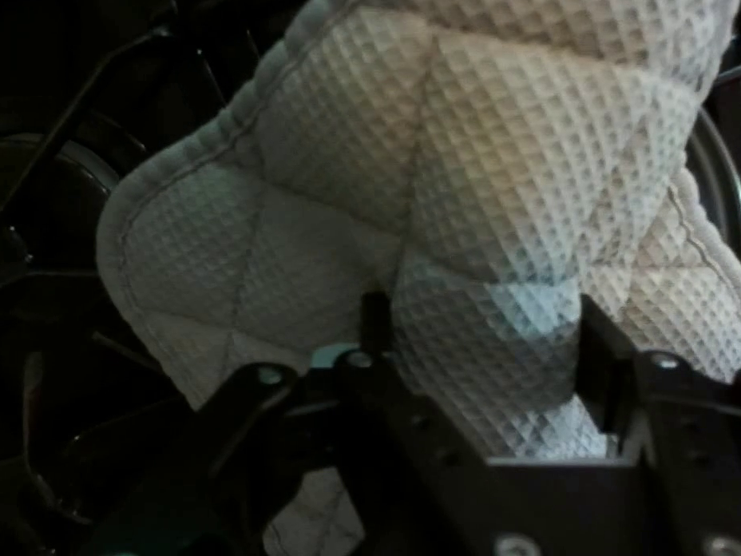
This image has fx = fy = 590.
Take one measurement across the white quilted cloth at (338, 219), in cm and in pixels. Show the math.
Real size ≈ 17.2 cm
Edges: (102, 219), (704, 219)
Size in the image = 704 - 102 = 602 px
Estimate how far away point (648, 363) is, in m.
0.12
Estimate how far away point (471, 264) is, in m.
0.14
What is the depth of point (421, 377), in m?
0.15
